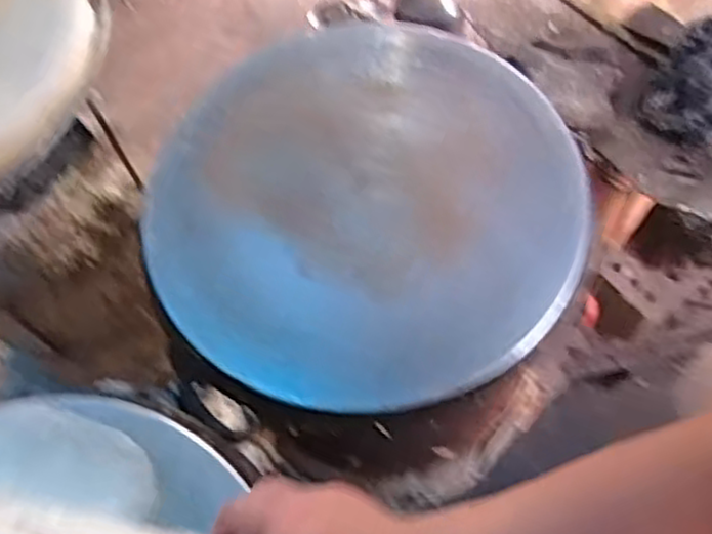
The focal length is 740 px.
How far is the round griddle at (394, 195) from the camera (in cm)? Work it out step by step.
Edge pixels: (141, 217), (593, 217)
Physical size ≈ 39.1 cm
Apparent size = 593 - 141 = 452 px
Depth = focal length · physical size / apparent size = 740 · 39.1 / 452 = 64.0 cm
